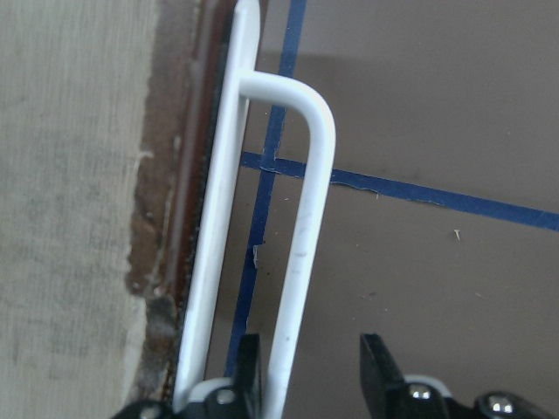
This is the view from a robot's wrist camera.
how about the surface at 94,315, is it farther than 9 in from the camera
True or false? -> False.
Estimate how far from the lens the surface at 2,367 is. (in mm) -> 179 mm.
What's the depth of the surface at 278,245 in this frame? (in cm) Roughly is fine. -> 26 cm.
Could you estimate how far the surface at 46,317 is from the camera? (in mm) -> 174 mm.
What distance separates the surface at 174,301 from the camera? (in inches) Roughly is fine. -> 4 in.
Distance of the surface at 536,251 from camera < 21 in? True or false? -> True.
